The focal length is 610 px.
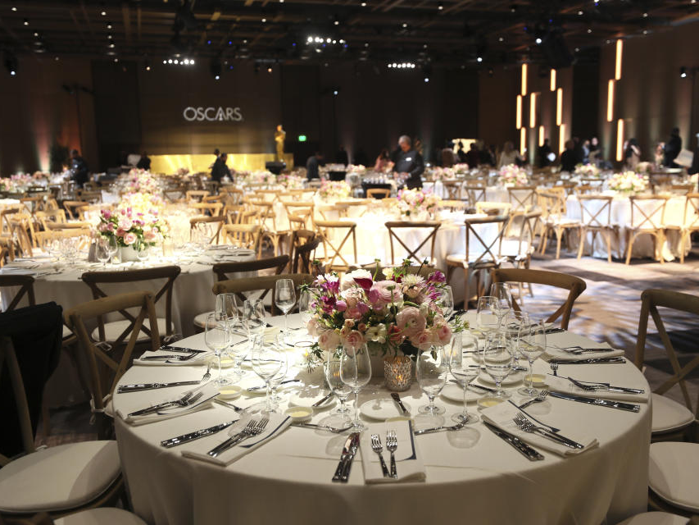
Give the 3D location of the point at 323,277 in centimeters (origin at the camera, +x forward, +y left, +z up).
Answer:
(216, 9, -5)

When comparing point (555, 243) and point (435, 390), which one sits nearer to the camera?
point (435, 390)

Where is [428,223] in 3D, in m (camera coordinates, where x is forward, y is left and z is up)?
(5.90, -0.77, 0.38)

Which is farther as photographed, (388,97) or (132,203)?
(388,97)

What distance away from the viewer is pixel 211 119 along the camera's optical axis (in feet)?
74.3

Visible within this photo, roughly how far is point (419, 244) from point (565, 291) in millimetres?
2165

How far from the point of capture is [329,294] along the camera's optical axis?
2.10 meters

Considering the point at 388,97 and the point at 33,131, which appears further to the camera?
the point at 388,97

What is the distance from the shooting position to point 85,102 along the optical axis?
21250mm

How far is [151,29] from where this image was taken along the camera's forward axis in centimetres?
1757

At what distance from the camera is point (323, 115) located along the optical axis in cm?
2375

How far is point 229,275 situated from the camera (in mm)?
4554

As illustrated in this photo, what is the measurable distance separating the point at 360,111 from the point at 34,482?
75.3 ft

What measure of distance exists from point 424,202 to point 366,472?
4997mm

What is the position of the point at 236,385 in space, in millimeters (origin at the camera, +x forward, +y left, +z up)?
(2138, 395, -428)

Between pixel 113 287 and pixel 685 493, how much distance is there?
3.56m

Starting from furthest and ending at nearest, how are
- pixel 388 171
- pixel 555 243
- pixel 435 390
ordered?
1. pixel 388 171
2. pixel 555 243
3. pixel 435 390

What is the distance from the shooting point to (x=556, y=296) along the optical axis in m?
6.85

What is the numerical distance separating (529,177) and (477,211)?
6.45 m

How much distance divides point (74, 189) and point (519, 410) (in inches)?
570

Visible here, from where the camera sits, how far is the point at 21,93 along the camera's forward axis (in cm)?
1888

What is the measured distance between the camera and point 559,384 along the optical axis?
207cm

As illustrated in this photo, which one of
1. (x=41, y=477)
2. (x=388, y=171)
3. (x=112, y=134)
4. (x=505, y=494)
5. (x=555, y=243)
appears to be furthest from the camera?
(x=112, y=134)
